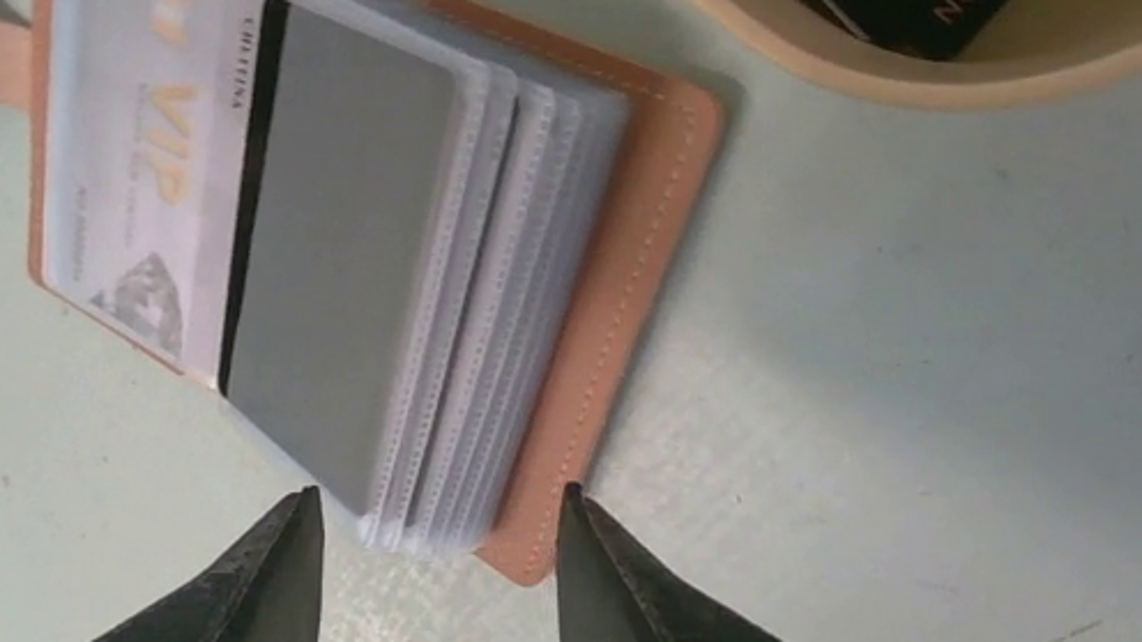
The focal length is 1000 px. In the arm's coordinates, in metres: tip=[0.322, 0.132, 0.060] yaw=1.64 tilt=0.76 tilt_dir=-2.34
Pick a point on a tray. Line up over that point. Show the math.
Tray: at (1076, 60)
Spot straight below the gripper: (568, 419)
Error right in the picture ≈ 0.071 m
Error up in the picture ≈ 0.065 m
Picture right, in the arm's axes = (cos(yaw), sin(yaw)) = (cos(1.64), sin(1.64)) = (-0.069, 0.998)
Picture up, in the arm's axes = (-sin(yaw), cos(yaw)) = (-0.998, -0.069)
Move = error right · picture right + error up · picture up = 0.071 · (-0.069, 0.998) + 0.065 · (-0.998, -0.069) = (-0.070, 0.066) m
Goal = tip + move = (0.322, 0.132) + (-0.070, 0.066) = (0.252, 0.198) m
Length of the move = √((-0.070)² + 0.066²) = 0.096 m
Lined up to begin with (within 0.02 m)? 0.096 ≥ 0.02, so no
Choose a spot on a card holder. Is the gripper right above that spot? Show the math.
Card holder: at (627, 240)
Spot straight below the gripper: (568, 419)
Error right in the picture ≈ 0.009 m
Error up in the picture ≈ 0.034 m
Picture right, in the arm's axes = (cos(yaw), sin(yaw)) = (cos(1.64), sin(1.64)) = (-0.069, 0.998)
Picture up, in the arm's axes = (-sin(yaw), cos(yaw)) = (-0.998, -0.069)
Move = error right · picture right + error up · picture up = 0.009 · (-0.069, 0.998) + 0.034 · (-0.998, -0.069) = (-0.035, 0.007) m
Goal = tip + move = (0.322, 0.132) + (-0.035, 0.007) = (0.287, 0.139) m
Length of the move = √((-0.035)² + 0.007²) = 0.036 m
Lined up (within 0.02 m)? 0.036 ≥ 0.02, so no
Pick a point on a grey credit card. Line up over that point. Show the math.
Grey credit card: at (351, 251)
Spot straight below the gripper: (568, 419)
Error right in the picture ≈ -0.036 m
Error up in the picture ≈ 0.031 m
Picture right, in the arm's axes = (cos(yaw), sin(yaw)) = (cos(1.64), sin(1.64)) = (-0.069, 0.998)
Picture up, in the arm's axes = (-sin(yaw), cos(yaw)) = (-0.998, -0.069)
Move = error right · picture right + error up · picture up = -0.036 · (-0.069, 0.998) + 0.031 · (-0.998, -0.069) = (-0.028, -0.038) m
Goal = tip + move = (0.322, 0.132) + (-0.028, -0.038) = (0.294, 0.094) m
Length of the move = √((-0.028)² + (-0.038)²) = 0.047 m
Lined up to begin with (within 0.02 m)? 0.047 ≥ 0.02, so no
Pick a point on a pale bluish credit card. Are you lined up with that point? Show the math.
Pale bluish credit card: at (136, 134)
Spot straight below the gripper: (568, 419)
Error right in the picture ≈ -0.103 m
Error up in the picture ≈ 0.046 m
Picture right, in the arm's axes = (cos(yaw), sin(yaw)) = (cos(1.64), sin(1.64)) = (-0.069, 0.998)
Picture up, in the arm's axes = (-sin(yaw), cos(yaw)) = (-0.998, -0.069)
Move = error right · picture right + error up · picture up = -0.103 · (-0.069, 0.998) + 0.046 · (-0.998, -0.069) = (-0.039, -0.106) m
Goal = tip + move = (0.322, 0.132) + (-0.039, -0.106) = (0.283, 0.026) m
Length of the move = √((-0.039)² + (-0.106)²) = 0.113 m
Lined up (within 0.02 m)? 0.113 ≥ 0.02, so no
